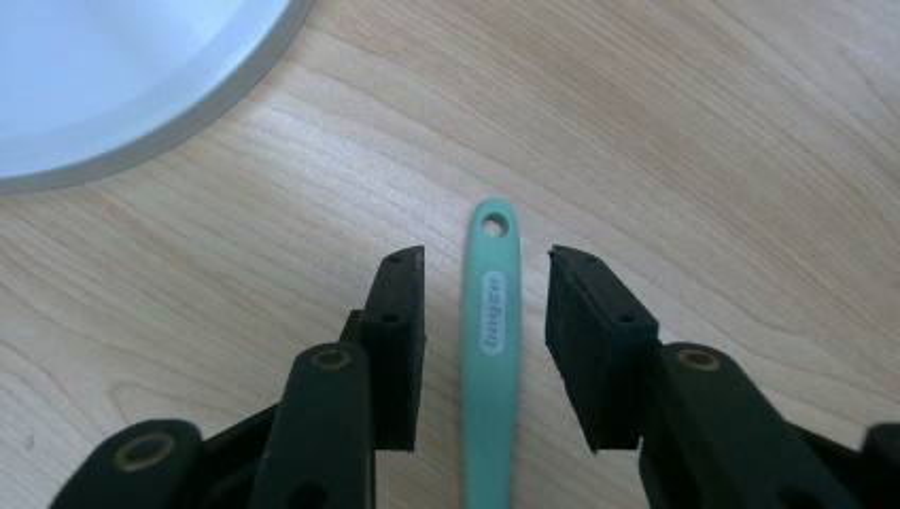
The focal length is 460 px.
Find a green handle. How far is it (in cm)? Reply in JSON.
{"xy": [491, 291], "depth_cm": 13.9}
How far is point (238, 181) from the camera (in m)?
0.145
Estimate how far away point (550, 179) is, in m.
0.149
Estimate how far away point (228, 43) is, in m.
0.138
